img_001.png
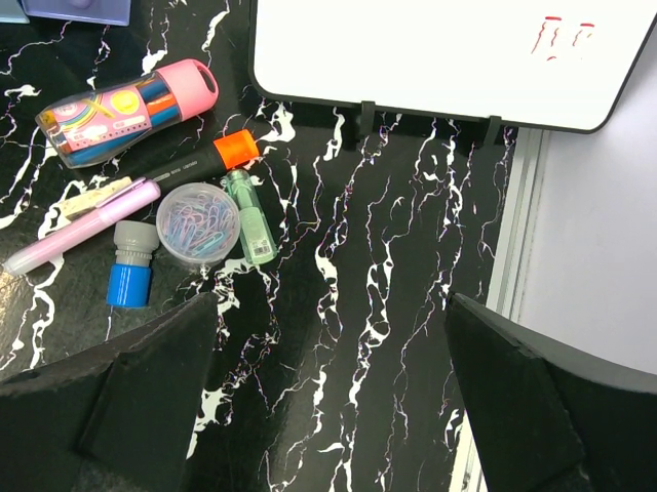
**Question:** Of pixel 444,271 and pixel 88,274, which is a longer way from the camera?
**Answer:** Pixel 444,271.

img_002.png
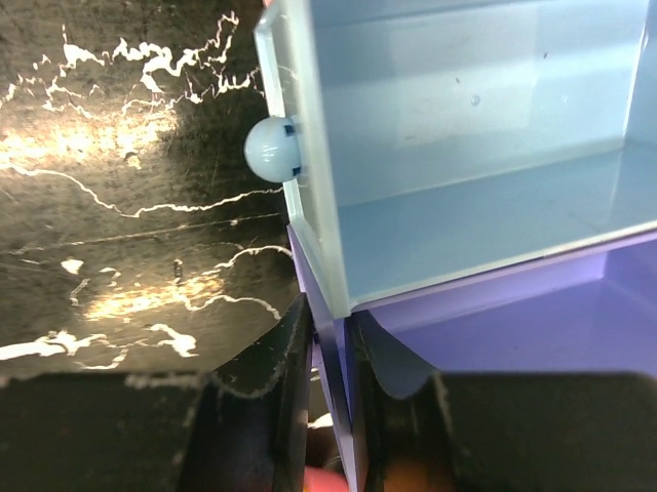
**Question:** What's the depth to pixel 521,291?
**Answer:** 0.210 metres.

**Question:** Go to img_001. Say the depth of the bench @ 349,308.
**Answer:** 0.376 metres.

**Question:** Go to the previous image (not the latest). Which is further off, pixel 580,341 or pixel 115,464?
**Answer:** Pixel 580,341.

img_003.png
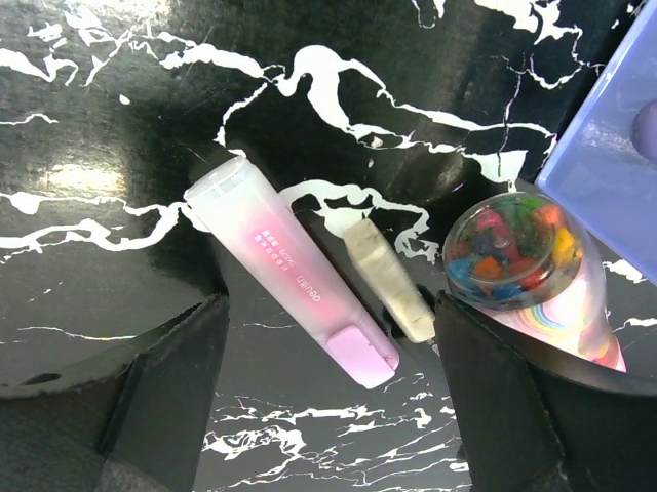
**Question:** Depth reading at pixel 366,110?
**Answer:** 0.124 metres.

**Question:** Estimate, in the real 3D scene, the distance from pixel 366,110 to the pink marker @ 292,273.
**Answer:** 0.057 metres.

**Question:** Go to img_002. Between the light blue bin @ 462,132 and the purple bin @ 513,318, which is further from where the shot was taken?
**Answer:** The purple bin.

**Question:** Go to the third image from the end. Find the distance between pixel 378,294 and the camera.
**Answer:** 0.386 metres.

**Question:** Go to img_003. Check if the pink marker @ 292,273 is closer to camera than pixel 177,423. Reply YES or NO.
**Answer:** NO.

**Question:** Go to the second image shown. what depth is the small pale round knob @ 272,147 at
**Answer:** 0.111 metres.

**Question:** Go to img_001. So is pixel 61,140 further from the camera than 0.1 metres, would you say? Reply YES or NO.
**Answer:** YES.

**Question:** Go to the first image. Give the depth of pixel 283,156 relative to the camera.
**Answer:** 0.377 metres.

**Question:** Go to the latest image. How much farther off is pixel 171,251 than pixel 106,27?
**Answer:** 0.039 metres.

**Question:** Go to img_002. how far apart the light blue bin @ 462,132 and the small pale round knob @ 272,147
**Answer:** 0.094 metres.

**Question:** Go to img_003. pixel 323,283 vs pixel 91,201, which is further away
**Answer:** Pixel 323,283.

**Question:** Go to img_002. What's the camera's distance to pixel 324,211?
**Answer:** 0.095 metres.

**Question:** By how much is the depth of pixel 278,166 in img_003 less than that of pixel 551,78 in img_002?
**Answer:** 0.041 metres.

